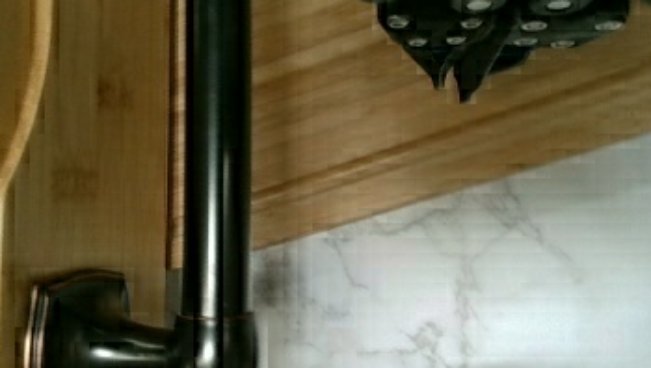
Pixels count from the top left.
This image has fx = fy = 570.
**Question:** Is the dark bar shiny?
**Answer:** Yes, it's shiny.

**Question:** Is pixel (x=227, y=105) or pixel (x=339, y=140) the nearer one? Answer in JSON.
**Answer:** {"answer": "pixel (x=227, y=105)"}

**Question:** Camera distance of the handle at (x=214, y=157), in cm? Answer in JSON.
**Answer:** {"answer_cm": 18.3}

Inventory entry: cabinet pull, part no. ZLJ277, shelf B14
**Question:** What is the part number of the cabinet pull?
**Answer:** It's ZLJ277.

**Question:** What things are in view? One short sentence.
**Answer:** A shiny dark bar with a mount, wooden surfaces, a white marbled surface and a black gripper are in view.

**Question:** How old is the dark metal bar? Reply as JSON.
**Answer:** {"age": null, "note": "can't tell from the photo"}

